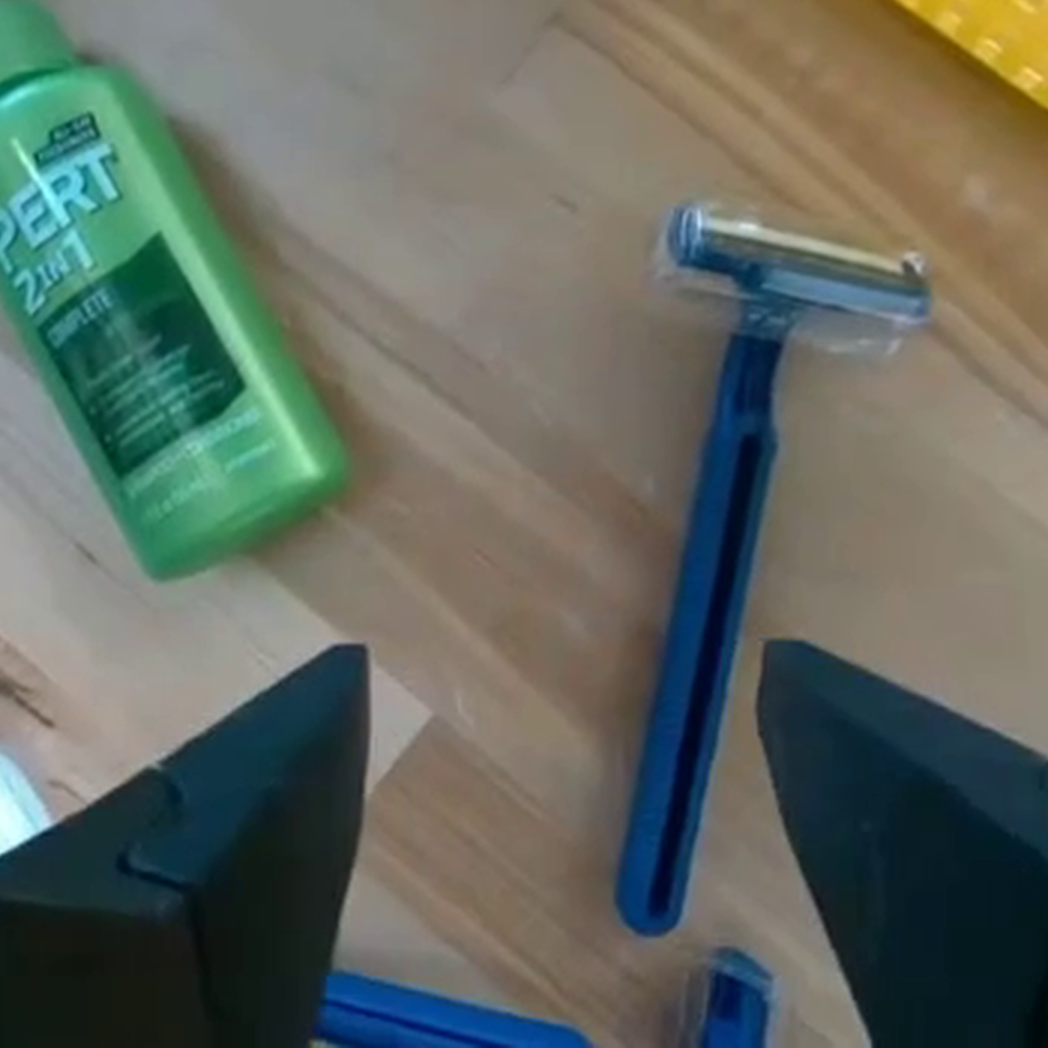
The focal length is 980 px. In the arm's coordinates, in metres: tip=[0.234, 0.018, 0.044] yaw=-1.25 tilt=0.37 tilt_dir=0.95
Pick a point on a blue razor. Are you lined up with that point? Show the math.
Blue razor: at (729, 582)
Where the gripper would land: (624, 609)
Error right in the image: about 0.016 m
Error up in the image: about 0.005 m
Image right, in the arm's axes = (cos(yaw), sin(yaw)) = (cos(-1.25), sin(-1.25)) = (0.315, -0.949)
Image up, in the arm's axes = (-sin(yaw), cos(yaw)) = (0.949, 0.315)
Move = error right * image right + error up * image up = 0.016 * (0.315, -0.949) + 0.005 * (0.949, 0.315) = (0.010, -0.014) m
New position = tip + move = (0.234, 0.018) + (0.010, -0.014) = (0.244, 0.004) m
Length of the move = sqrt(0.010^2 + (-0.014)^2) = 0.017 m
Lined up (within 0.02 m)? 0.017 < 0.02, so yes
